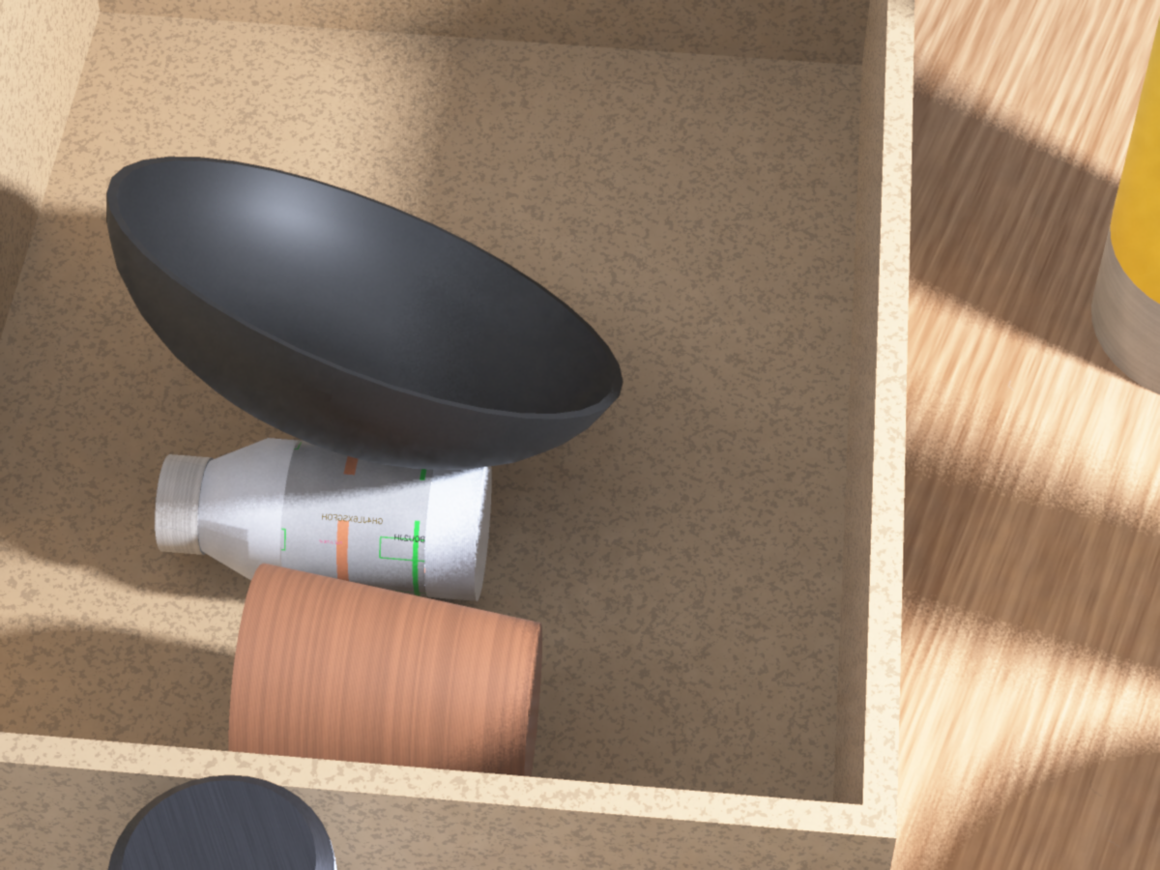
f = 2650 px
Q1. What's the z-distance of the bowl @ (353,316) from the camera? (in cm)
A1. 85.9 centimetres

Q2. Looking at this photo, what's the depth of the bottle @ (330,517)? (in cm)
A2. 79.1 centimetres

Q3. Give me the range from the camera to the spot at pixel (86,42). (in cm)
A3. 97.0 centimetres

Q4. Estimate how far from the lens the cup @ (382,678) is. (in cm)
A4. 72.8 centimetres

